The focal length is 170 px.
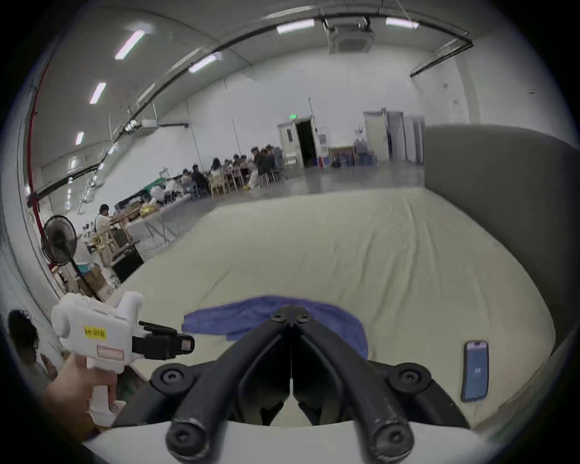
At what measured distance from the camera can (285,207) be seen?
1.230m

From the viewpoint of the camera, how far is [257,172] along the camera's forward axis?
15.277 feet

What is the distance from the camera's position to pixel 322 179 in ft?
14.213

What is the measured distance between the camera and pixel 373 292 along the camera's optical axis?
0.421 m

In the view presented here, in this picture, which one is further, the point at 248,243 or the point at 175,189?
the point at 175,189

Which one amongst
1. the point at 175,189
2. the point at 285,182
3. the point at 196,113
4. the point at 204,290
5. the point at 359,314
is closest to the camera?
the point at 359,314

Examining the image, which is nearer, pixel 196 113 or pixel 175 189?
pixel 175 189

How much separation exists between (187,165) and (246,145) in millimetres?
3758

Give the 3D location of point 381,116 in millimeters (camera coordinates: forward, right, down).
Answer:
(5033, 3549, -4450)

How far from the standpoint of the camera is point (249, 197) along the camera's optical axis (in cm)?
405.4

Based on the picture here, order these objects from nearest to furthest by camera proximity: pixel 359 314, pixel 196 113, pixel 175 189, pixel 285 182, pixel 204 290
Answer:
pixel 359 314 → pixel 204 290 → pixel 175 189 → pixel 285 182 → pixel 196 113

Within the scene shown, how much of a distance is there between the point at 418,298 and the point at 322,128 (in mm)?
6895

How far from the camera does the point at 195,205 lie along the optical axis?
15.967ft

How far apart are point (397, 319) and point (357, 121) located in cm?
703.0

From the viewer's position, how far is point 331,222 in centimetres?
85.5

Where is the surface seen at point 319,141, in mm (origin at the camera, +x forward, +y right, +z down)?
(5927, 1135, -3458)

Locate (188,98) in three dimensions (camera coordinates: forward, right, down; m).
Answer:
(5.906, -5.109, -6.704)

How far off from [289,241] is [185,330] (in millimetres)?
547

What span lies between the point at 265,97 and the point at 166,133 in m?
6.168

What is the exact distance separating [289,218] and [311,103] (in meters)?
6.562

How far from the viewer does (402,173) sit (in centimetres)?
385.7

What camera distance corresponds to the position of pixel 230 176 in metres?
5.560

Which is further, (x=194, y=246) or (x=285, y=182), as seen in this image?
(x=285, y=182)
